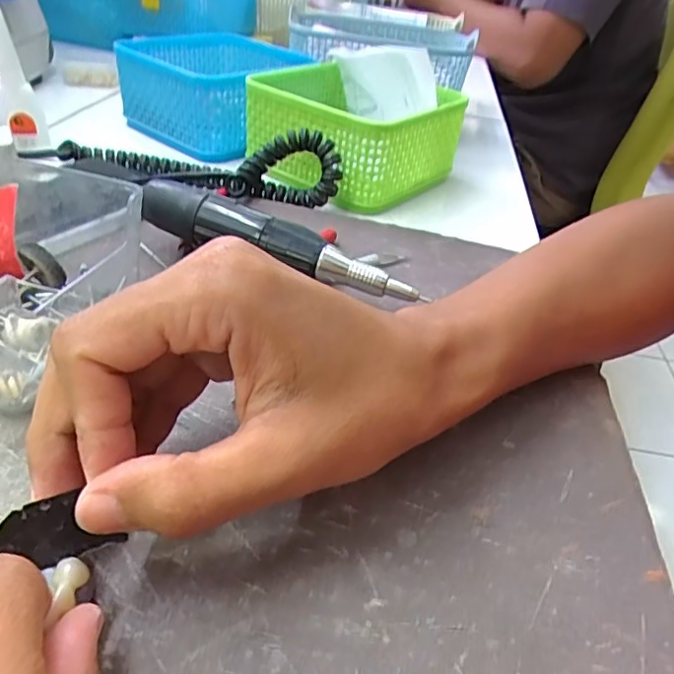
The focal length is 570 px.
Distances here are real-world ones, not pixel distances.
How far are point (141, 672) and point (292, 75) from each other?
418mm

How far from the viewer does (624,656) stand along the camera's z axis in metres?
0.169

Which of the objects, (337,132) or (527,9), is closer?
(337,132)

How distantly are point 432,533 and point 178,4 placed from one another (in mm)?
629

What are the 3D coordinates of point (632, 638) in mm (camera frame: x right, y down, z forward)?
(89, 91, 173)

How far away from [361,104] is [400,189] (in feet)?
0.387

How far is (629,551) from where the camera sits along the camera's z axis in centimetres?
19.8

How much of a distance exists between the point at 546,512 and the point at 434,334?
7.9 cm

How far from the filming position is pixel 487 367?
203 mm

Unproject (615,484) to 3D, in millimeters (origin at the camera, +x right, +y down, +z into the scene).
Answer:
(108, 57, 222)

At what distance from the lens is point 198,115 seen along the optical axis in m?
0.425

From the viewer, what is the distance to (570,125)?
41.21 inches

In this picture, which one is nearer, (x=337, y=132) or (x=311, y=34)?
(x=337, y=132)

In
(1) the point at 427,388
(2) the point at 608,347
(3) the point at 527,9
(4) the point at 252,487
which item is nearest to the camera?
(4) the point at 252,487

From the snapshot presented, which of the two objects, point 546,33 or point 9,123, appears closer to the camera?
point 9,123

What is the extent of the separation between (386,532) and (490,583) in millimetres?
36

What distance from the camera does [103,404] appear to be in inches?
5.88

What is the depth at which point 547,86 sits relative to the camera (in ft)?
3.168

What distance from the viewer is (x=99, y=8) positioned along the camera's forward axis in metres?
0.661

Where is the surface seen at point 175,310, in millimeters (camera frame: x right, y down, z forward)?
(-42, -7, 148)

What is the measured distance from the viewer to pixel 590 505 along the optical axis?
214 mm

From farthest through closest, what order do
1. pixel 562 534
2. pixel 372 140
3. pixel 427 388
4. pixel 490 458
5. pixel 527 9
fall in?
pixel 527 9, pixel 372 140, pixel 490 458, pixel 562 534, pixel 427 388
